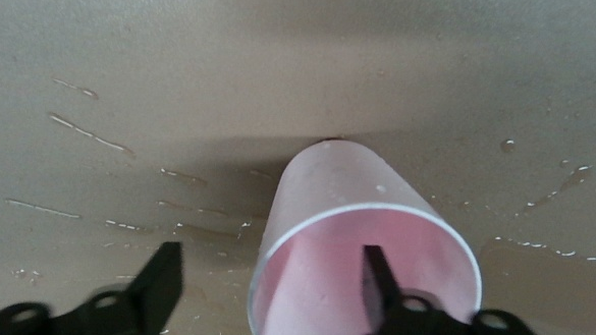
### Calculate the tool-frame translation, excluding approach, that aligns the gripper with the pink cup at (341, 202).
2.4 centimeters right, then 4.2 centimeters up

